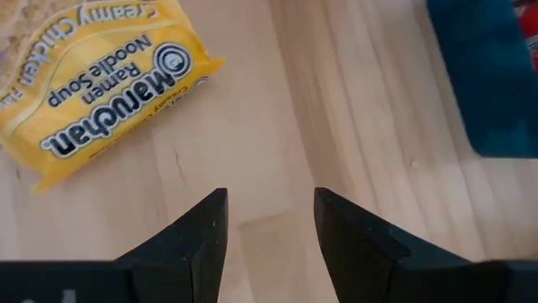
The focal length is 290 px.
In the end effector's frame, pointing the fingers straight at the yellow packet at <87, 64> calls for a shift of 10.1 cm left and 4.2 cm up.
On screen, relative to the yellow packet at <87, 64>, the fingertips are lower.
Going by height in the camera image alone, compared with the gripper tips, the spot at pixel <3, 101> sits higher.
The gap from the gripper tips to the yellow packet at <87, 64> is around 13.3 cm.
